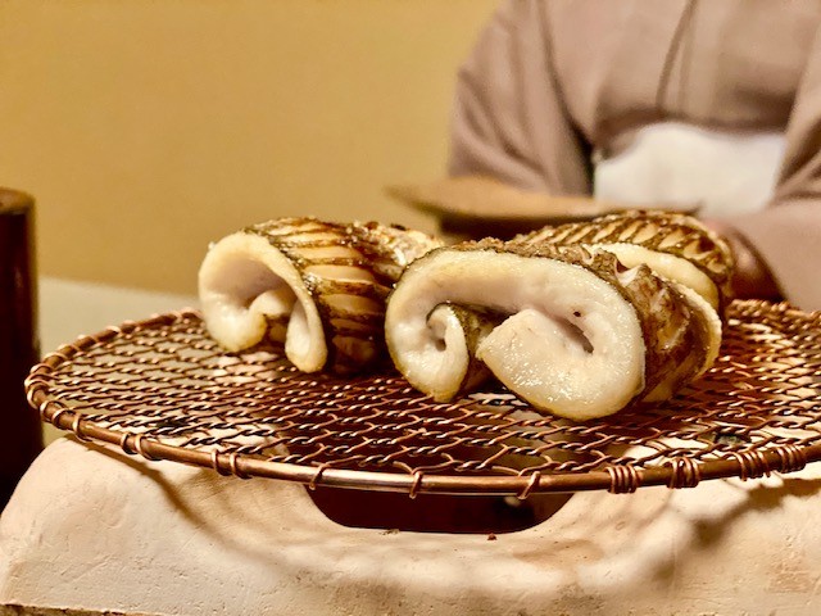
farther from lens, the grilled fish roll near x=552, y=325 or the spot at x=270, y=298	the spot at x=270, y=298
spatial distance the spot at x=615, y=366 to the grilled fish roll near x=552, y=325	21 mm
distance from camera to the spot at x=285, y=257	353 mm
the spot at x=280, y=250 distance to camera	355 mm
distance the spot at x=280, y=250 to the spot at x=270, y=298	23 mm
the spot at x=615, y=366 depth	307 mm
